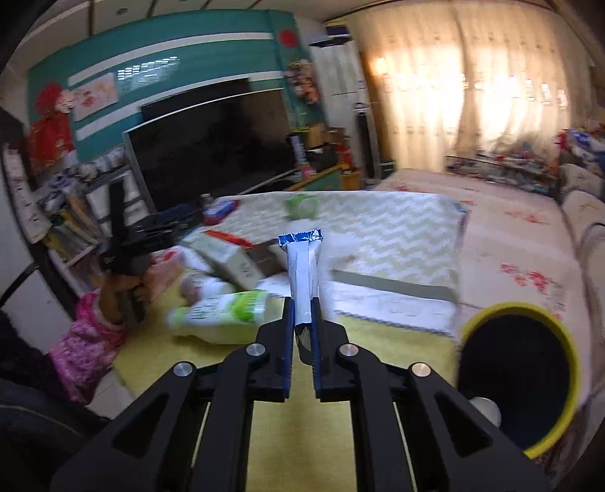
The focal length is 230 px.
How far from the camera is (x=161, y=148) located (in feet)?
4.271

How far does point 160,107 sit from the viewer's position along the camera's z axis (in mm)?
1298

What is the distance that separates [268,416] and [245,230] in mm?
397

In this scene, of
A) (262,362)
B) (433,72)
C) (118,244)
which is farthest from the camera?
(433,72)

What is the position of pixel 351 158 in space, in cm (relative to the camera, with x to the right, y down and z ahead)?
(55.3, -96.4, 235.1)

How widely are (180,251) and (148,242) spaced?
19.3 centimetres

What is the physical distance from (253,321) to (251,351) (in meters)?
0.141

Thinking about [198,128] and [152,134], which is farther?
[198,128]

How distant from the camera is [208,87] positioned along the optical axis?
147.6 centimetres

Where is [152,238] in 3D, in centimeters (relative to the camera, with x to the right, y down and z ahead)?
(-17.2, -1.1, 23.2)

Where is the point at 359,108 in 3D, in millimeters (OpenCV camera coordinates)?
(611, -1434, 2031)

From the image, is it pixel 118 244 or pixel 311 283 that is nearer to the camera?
pixel 311 283

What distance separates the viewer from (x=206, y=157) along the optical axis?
1.568 metres

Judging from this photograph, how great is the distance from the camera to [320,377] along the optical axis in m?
0.070

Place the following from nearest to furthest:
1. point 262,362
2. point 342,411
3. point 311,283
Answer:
point 262,362, point 311,283, point 342,411

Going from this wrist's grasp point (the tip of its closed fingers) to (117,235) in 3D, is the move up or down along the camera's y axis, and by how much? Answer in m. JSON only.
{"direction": "up", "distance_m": 0.052}

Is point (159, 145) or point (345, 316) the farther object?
point (159, 145)

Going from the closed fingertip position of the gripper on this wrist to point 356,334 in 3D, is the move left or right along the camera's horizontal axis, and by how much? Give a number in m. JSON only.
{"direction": "right", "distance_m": 0.059}

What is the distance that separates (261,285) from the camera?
0.335m

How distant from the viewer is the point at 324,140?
6.974 ft

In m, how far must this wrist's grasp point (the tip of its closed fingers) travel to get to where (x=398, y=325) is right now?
0.149

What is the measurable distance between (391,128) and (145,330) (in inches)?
116.92

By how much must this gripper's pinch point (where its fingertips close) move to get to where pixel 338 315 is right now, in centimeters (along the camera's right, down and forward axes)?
(4.3, 4.2, 12.9)

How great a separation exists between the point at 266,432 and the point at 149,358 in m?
0.202

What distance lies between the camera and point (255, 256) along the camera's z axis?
35.6 centimetres

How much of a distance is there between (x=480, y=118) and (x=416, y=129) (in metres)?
0.813
